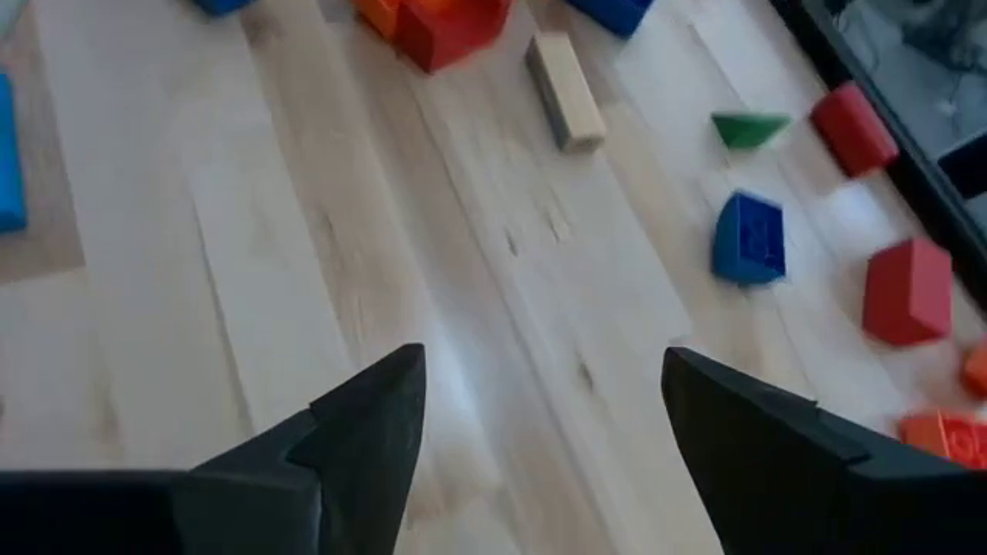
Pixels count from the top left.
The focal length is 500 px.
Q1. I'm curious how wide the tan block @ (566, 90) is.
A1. roughly 2.9 cm

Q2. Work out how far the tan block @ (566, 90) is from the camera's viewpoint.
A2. roughly 29.3 cm

